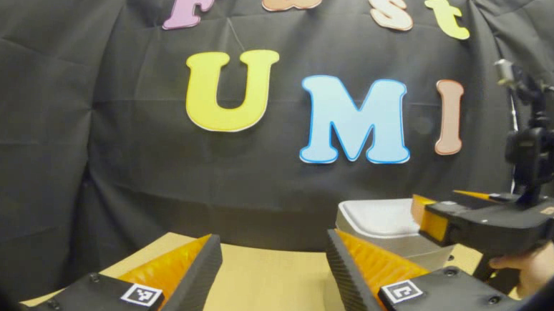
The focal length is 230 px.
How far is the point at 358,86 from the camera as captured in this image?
0.718 metres

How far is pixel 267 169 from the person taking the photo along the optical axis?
748 millimetres

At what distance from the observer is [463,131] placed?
2.221 ft

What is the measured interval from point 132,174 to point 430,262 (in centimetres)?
98.9

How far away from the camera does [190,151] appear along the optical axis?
30.13 inches

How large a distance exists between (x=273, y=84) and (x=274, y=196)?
1.400 feet

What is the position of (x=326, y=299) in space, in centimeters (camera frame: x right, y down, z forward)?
(12.7, 41.8, 46.1)

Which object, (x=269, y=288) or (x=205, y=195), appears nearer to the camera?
(x=269, y=288)

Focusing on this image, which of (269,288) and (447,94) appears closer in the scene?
(269,288)

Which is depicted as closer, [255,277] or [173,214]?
[255,277]

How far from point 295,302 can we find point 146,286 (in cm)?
53.2

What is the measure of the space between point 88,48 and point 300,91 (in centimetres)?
106.2

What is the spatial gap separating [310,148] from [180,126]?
462mm

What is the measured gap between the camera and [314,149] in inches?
28.66

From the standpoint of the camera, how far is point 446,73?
2.248 feet

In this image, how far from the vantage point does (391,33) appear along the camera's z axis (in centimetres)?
69.2

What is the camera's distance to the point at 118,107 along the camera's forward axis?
789 mm

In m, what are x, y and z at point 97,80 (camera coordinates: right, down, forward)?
(-0.867, -0.388, 0.797)

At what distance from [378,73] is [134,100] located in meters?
0.955

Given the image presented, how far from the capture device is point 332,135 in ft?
2.386

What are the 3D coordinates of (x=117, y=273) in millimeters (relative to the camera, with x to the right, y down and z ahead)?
(-429, 386, 436)
